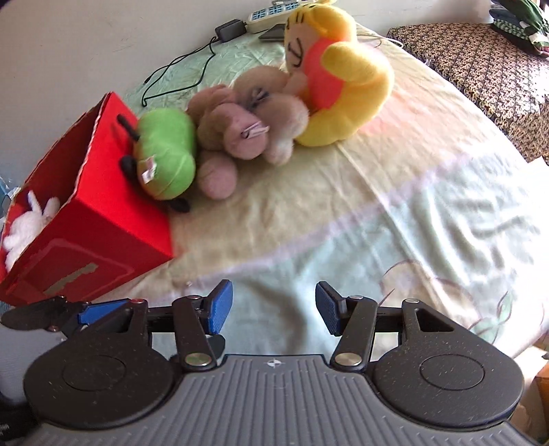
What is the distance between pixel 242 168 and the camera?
27.6 cm

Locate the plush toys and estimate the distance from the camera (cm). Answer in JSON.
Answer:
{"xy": [247, 134], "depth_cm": 20.7}

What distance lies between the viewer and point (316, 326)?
17.8cm

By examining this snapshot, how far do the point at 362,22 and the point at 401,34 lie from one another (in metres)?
0.125

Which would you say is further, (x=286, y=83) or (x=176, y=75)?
(x=176, y=75)

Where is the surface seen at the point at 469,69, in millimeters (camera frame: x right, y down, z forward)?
(465, -368, 397)

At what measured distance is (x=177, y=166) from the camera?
0.208m

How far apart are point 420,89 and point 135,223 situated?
35.6 cm

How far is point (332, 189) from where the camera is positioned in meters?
0.228

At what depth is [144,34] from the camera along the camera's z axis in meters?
0.451

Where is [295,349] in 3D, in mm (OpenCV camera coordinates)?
(15, 95, 175)

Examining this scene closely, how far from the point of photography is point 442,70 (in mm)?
422

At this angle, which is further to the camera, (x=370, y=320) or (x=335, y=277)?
(x=335, y=277)

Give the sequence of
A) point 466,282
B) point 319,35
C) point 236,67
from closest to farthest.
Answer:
point 466,282
point 319,35
point 236,67

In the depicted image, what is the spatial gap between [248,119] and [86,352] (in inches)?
8.45

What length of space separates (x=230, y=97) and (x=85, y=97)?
2.030 feet

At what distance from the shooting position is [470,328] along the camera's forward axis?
5.33 inches

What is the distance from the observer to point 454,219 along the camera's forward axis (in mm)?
177
